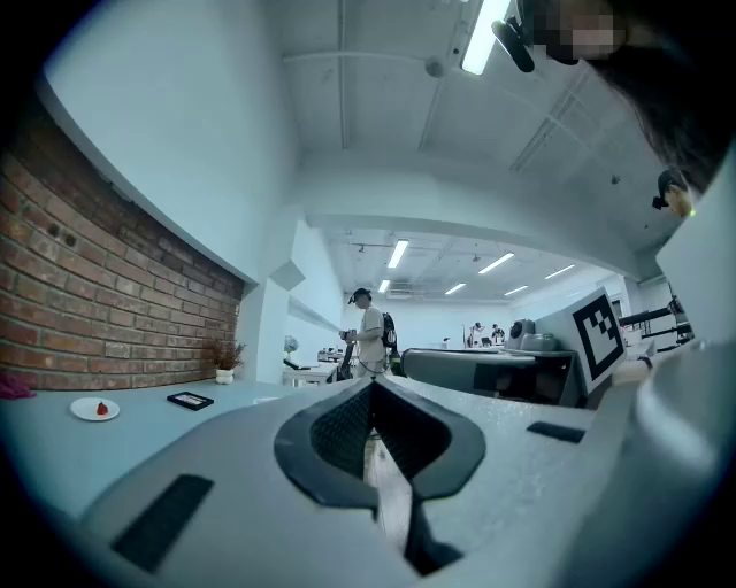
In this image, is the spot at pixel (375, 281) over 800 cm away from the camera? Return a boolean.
False
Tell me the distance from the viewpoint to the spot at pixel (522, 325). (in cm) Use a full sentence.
The spot at pixel (522, 325) has a depth from the camera of 13.5 cm.
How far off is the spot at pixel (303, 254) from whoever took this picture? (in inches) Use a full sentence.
From the viewpoint of this photo, the spot at pixel (303, 254) is 57.5 in away.
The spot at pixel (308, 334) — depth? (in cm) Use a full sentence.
Looking through the camera, the spot at pixel (308, 334) is about 288.6 cm away.
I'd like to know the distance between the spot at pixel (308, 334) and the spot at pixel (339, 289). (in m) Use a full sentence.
The spot at pixel (339, 289) lies at a distance from the spot at pixel (308, 334) of about 1.936 m.
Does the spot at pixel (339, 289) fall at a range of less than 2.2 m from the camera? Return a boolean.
False
